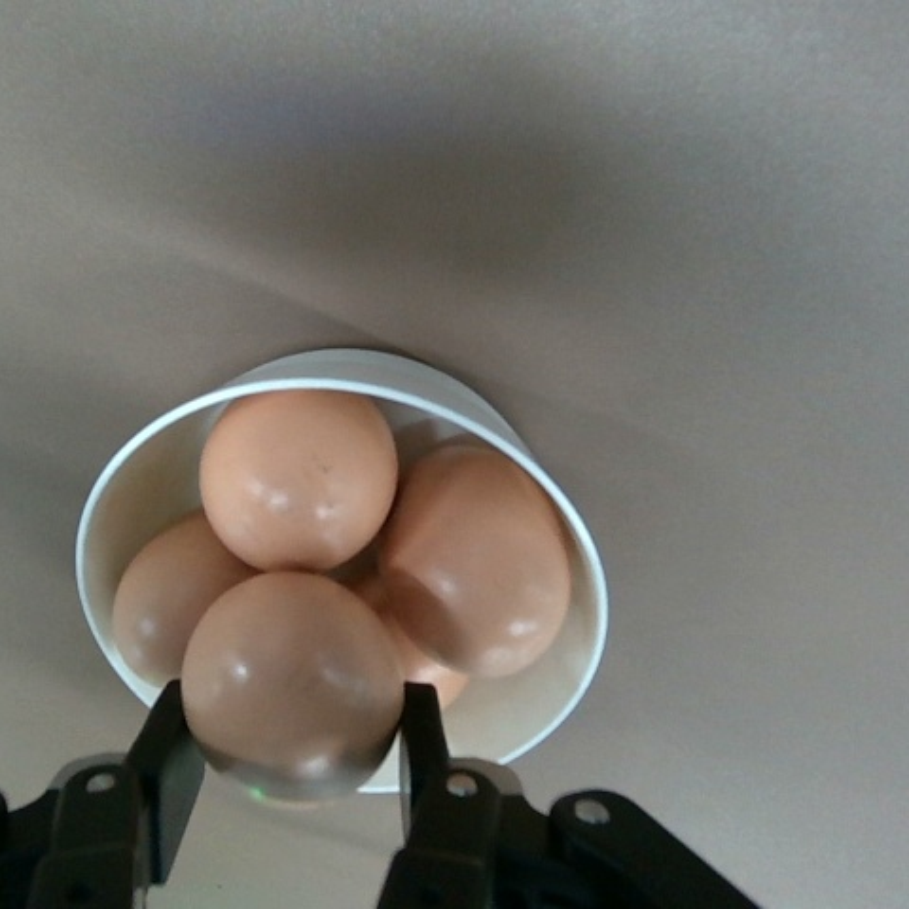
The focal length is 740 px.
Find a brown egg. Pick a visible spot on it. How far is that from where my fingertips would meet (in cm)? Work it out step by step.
Where the fingertips would meet: at (304, 724), depth ≈ 16.4 cm
Brown egg: at (294, 682), depth ≈ 13.1 cm
Ahead = object depth - fingertip depth = 13.1 - 16.4 = -3.3 cm
Right of the fingertips ≈ 0.0 cm
Down from the fingertips ≈ -1.9 cm
Distance = √(ahead² + right² + down²) = √((-3.3)² + 0.0² + (-1.9)²) = 3.8 cm
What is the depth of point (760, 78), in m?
0.14
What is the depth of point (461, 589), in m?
0.15
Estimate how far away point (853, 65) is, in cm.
13.9
